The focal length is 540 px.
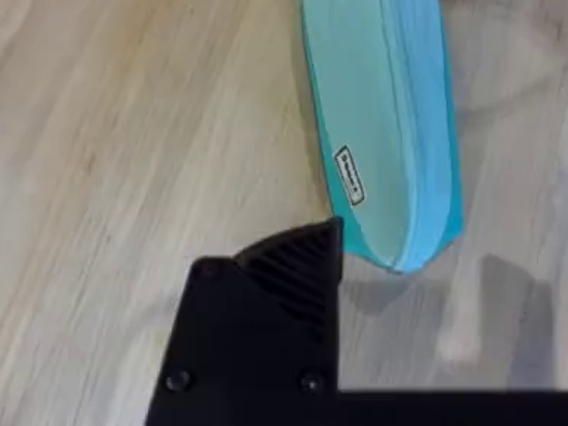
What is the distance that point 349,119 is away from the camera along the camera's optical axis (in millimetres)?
286

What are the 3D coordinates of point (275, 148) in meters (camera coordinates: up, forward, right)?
(0.042, 0.351, -0.005)

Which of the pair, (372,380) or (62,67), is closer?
(372,380)

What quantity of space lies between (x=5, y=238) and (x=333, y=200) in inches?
7.90

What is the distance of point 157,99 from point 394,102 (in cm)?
17.7

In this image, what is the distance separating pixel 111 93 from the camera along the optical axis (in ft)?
1.21

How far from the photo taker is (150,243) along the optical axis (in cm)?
34.1

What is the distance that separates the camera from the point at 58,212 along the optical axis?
350mm

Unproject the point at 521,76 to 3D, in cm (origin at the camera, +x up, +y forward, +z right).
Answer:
(9.3, 35.1, 16.2)

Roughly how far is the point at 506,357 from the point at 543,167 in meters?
0.12

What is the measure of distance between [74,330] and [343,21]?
235 millimetres

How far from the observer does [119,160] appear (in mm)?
356

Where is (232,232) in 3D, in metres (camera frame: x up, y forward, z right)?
(-0.012, 0.339, -0.031)

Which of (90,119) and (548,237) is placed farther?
(90,119)

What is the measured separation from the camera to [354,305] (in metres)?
0.32

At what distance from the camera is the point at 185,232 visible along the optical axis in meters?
0.34

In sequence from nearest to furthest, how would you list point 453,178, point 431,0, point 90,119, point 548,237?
point 431,0 → point 453,178 → point 548,237 → point 90,119

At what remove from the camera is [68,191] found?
353 millimetres

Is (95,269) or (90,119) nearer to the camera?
(95,269)

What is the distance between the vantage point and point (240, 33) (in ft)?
1.22

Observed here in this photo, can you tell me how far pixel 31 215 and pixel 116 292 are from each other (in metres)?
0.07

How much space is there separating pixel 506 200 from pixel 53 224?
0.927 ft

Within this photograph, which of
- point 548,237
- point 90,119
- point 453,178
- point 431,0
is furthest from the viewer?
point 90,119
